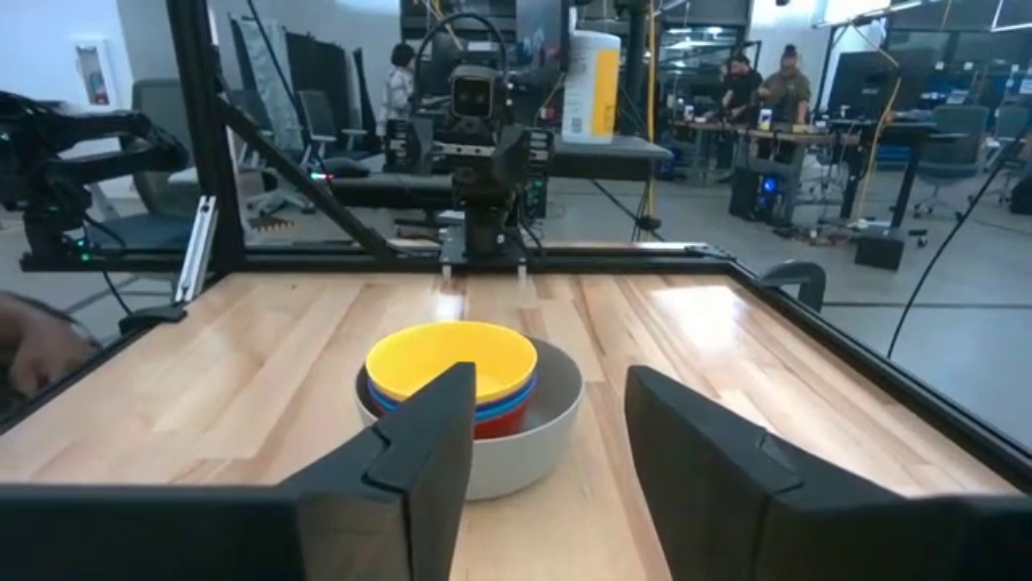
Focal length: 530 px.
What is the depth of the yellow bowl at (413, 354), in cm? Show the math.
Actual span ≈ 11.6 cm
Opposite edges: (366, 358), (534, 365)
Span in the image = sqrt((534 - 366)^2 + (365 - 358)^2) = 168 px
Depth = focal length * actual span / span in the image = 530 * 11.6 / 168 = 36.6 cm
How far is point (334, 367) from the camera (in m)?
0.496
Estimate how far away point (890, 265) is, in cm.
356.6
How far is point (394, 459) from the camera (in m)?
0.066
